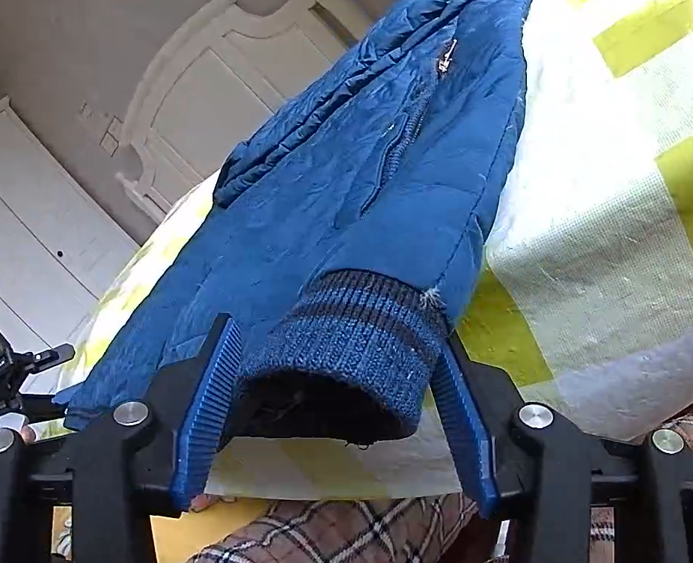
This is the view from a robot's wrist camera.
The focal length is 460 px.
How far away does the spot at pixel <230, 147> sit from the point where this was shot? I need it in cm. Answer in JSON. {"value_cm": 178}
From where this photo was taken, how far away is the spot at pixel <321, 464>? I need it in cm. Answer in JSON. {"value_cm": 25}
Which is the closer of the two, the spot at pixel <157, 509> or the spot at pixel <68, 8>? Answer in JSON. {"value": "spot at pixel <157, 509>"}
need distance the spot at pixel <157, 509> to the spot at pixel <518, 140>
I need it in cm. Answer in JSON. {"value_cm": 16}
